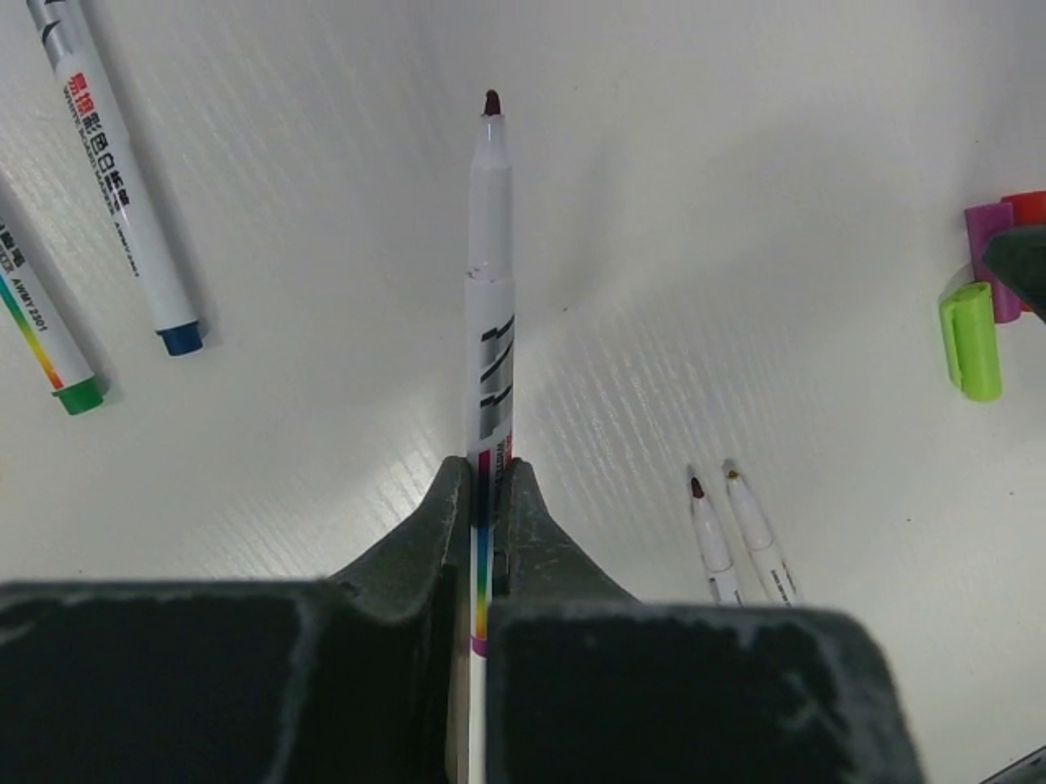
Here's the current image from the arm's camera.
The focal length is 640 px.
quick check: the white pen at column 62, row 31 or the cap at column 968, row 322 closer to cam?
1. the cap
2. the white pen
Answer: 2. the white pen
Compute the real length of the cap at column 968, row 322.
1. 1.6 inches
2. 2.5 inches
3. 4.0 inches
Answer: 1. 1.6 inches
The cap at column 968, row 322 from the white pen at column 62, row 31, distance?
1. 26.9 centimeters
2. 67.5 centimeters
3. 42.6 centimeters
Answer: 1. 26.9 centimeters
